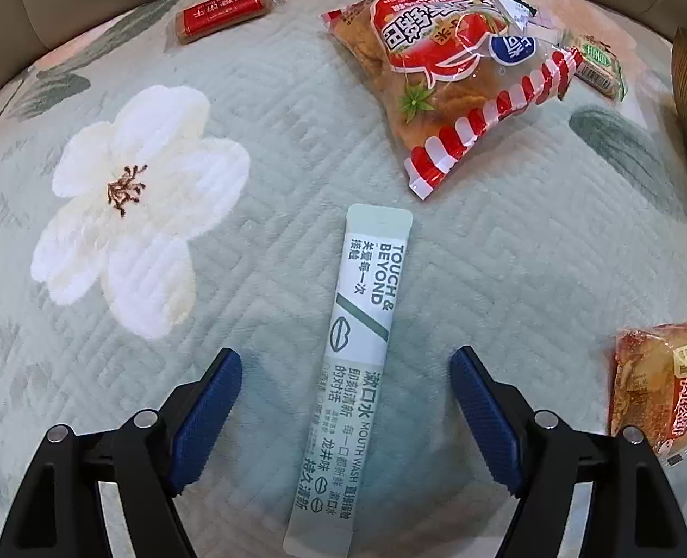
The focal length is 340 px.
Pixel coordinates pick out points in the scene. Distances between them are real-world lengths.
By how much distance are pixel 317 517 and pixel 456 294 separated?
9.9 centimetres

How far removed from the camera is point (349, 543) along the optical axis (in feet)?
0.322

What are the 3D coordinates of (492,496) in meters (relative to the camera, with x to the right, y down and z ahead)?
(0.058, 0.086, 0.103)

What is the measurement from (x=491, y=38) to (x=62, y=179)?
225mm

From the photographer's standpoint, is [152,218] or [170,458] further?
[152,218]

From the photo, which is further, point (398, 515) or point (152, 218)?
point (152, 218)

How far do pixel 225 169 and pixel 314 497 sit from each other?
0.137 m

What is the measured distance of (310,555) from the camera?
96mm

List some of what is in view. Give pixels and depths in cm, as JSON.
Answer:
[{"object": "flat sachet", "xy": [352, 369], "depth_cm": 11.0}]

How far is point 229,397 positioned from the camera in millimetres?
101

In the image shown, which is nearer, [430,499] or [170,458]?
[170,458]

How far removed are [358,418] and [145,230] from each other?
116mm

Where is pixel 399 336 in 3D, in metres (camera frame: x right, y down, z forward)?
(0.020, 0.020, 0.118)

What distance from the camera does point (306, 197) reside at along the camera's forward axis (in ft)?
0.430

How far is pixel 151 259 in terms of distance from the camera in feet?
0.410

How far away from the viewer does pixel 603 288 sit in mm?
122

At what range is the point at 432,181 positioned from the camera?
0.409 feet

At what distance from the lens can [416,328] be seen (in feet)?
0.389
